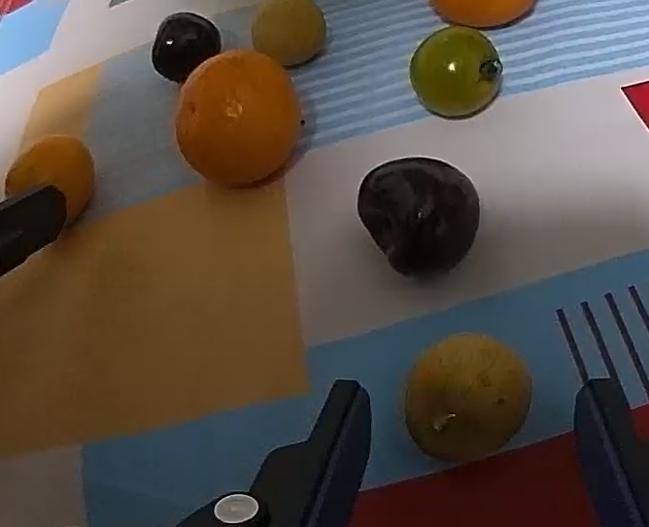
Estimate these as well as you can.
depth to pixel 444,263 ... 14.3 cm
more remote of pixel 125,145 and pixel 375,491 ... pixel 125,145
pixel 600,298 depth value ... 13.7 cm
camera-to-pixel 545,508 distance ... 11.5 cm
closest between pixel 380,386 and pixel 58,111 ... pixel 380,386
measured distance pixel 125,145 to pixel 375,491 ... 16.0 cm
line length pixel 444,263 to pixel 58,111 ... 20.2 cm
